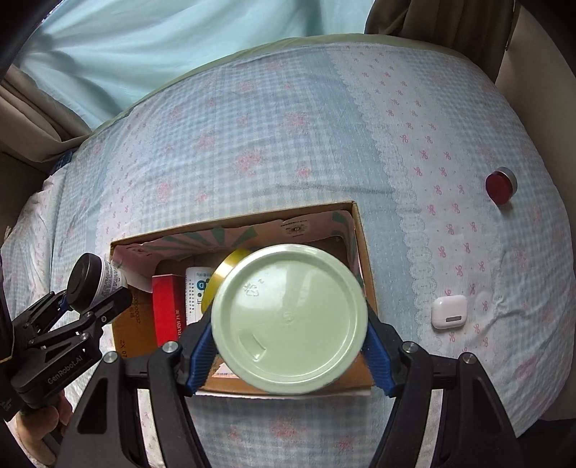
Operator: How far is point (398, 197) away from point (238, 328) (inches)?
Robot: 10.8 in
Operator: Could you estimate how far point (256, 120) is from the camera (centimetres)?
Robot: 33.9 cm
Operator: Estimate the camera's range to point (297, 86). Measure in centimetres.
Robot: 34.1 cm
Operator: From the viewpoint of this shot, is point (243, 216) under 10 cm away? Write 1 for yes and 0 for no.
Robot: 0
